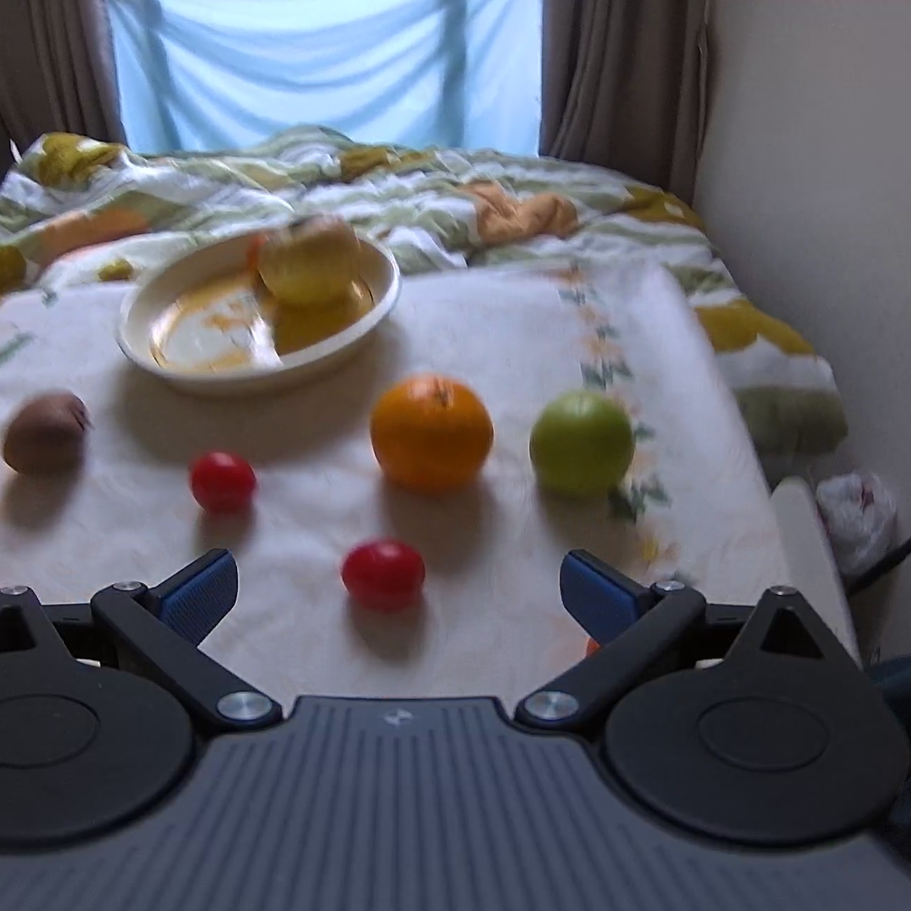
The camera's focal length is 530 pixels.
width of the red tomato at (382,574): 3.3 cm
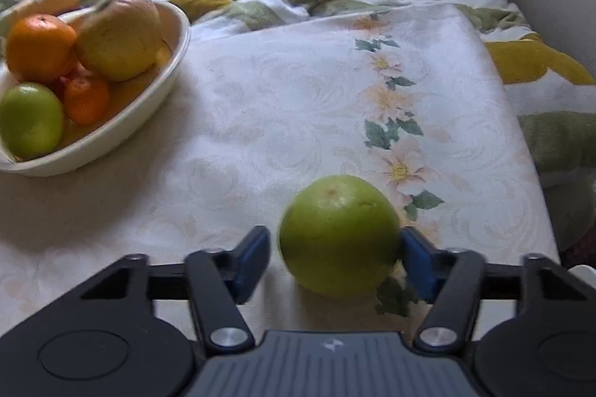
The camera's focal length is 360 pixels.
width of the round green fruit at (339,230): 4.3 cm
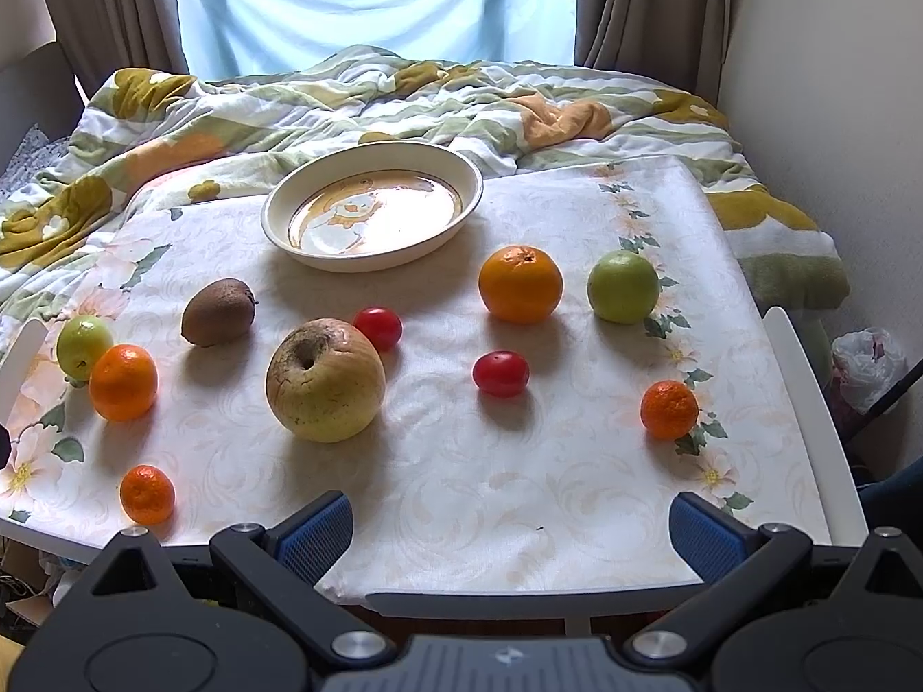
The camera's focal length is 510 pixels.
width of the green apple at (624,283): 5.0 cm
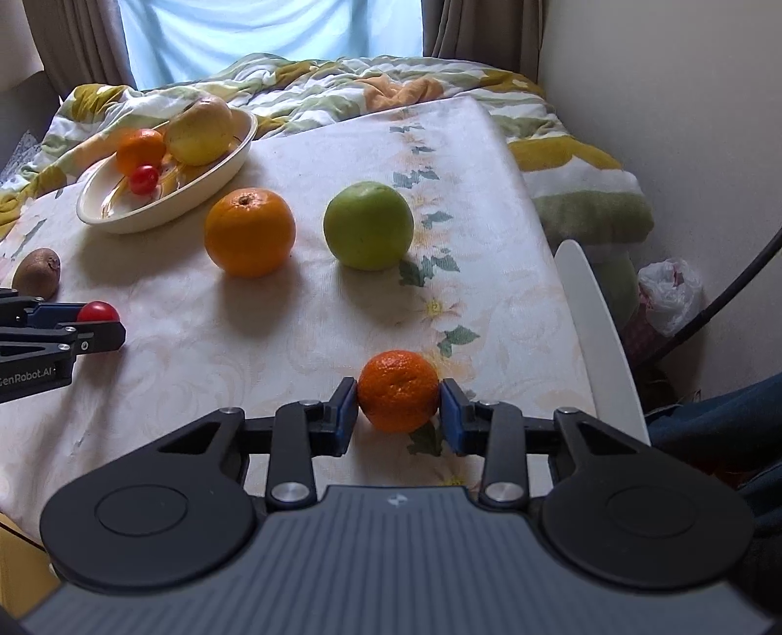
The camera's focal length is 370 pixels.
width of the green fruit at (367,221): 5.1 cm
